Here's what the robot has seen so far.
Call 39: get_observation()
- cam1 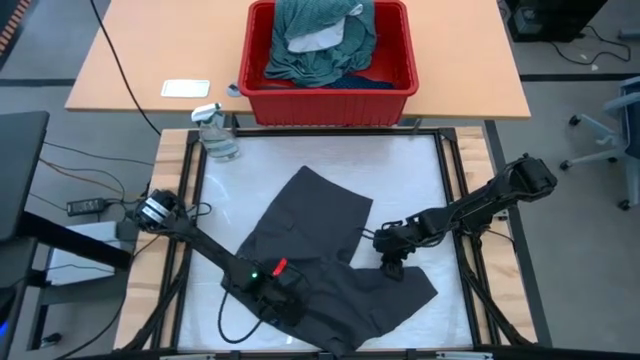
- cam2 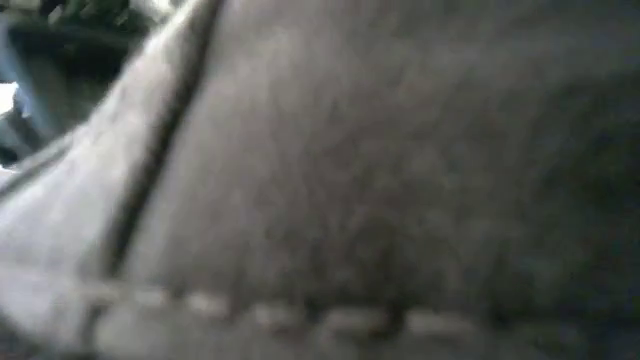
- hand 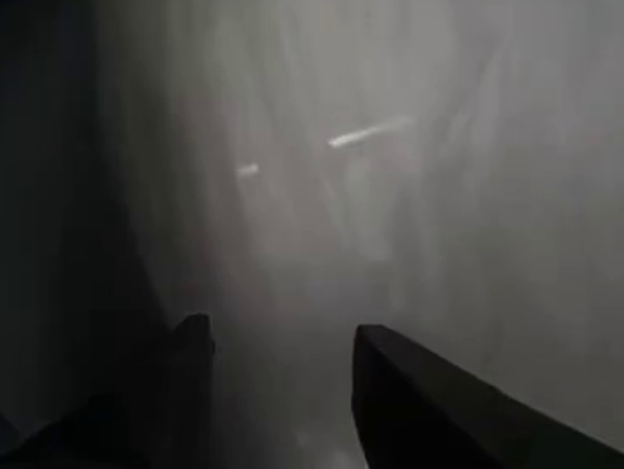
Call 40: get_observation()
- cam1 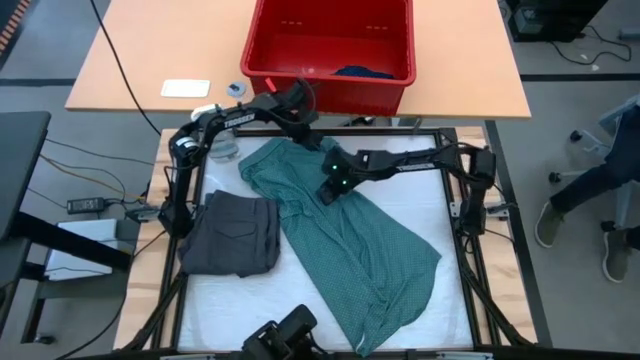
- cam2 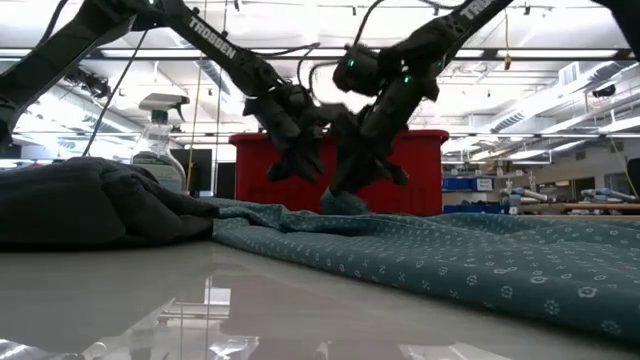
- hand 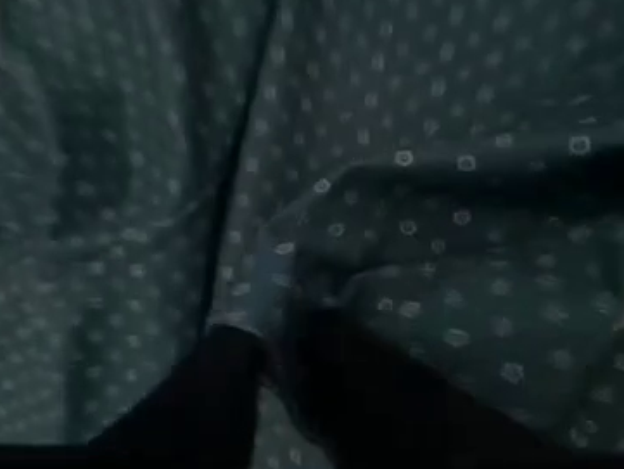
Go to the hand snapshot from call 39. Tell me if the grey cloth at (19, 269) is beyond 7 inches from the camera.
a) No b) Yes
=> a) No
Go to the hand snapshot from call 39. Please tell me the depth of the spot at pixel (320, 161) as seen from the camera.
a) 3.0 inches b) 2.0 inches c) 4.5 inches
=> c) 4.5 inches
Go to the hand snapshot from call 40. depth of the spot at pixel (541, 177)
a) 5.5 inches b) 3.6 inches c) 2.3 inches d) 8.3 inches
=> a) 5.5 inches
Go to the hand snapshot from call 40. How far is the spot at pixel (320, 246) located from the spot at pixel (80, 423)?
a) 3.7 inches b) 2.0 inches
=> a) 3.7 inches
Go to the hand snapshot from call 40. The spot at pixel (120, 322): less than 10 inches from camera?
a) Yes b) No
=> a) Yes
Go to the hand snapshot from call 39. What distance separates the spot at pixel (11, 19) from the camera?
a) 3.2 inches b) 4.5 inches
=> b) 4.5 inches
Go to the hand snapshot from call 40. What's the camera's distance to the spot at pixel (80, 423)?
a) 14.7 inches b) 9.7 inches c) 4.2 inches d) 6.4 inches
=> d) 6.4 inches
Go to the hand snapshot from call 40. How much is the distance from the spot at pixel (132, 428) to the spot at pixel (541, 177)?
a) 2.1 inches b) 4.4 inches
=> b) 4.4 inches
